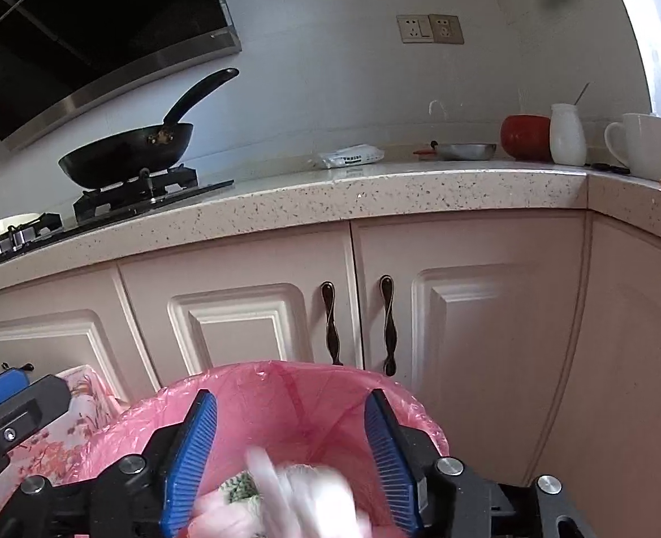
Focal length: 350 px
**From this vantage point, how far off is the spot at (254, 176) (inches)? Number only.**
35.7

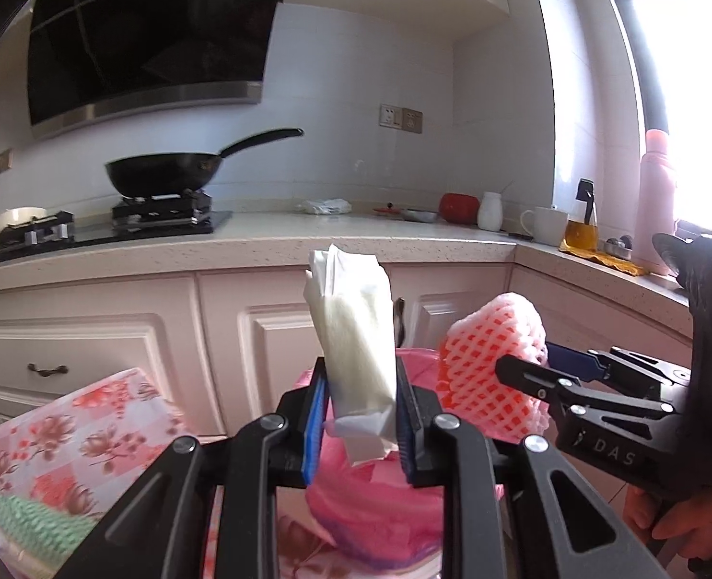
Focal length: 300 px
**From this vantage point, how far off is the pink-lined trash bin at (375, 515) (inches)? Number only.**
6.4

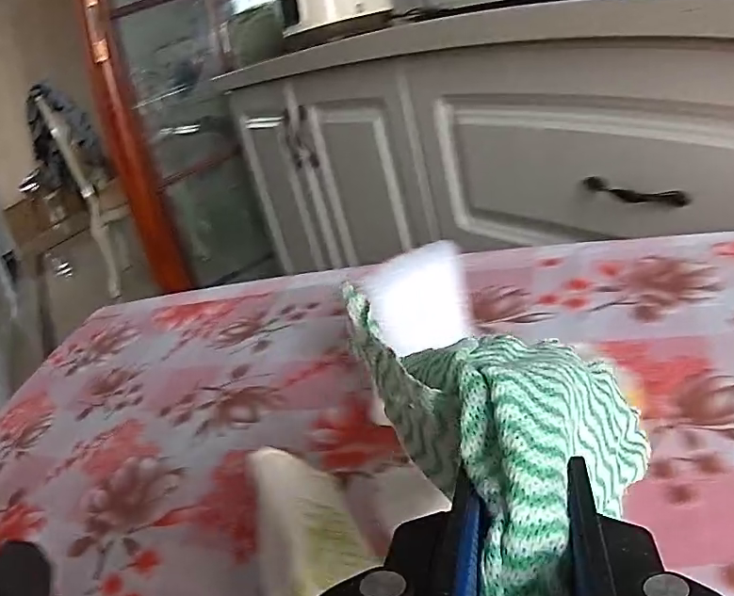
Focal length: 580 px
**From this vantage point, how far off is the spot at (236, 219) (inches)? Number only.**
69.5

